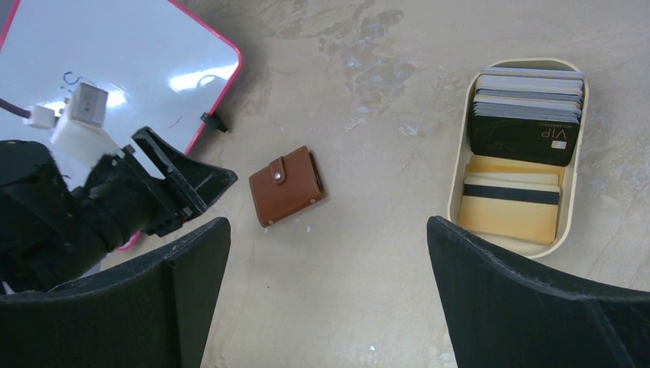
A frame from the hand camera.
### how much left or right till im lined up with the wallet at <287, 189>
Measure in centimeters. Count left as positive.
5.7

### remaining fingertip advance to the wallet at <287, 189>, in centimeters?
20.1

